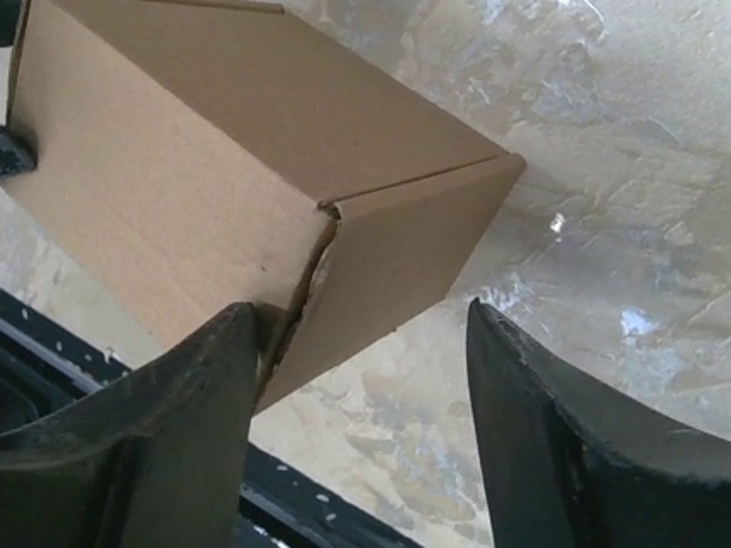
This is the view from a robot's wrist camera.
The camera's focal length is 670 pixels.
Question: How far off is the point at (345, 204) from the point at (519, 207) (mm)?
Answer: Best guess: 94 mm.

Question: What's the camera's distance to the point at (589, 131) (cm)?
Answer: It's about 19.6 cm away.

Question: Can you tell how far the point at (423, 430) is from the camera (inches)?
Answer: I'd say 10.3 in.

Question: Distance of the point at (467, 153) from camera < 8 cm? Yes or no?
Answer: No

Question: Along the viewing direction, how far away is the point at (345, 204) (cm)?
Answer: The camera is 13.8 cm from the point at (345, 204).

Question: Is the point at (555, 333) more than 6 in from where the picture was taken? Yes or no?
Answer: Yes

